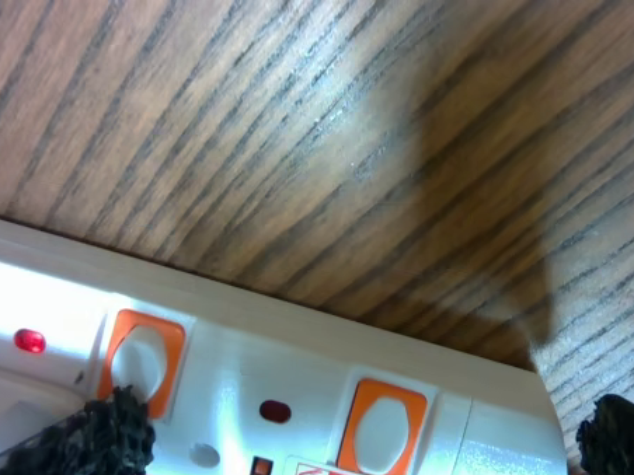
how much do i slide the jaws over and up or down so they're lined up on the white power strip Jog 1.2 cm left and 0.1 cm up.
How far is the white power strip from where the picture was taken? That's 9.6 cm.
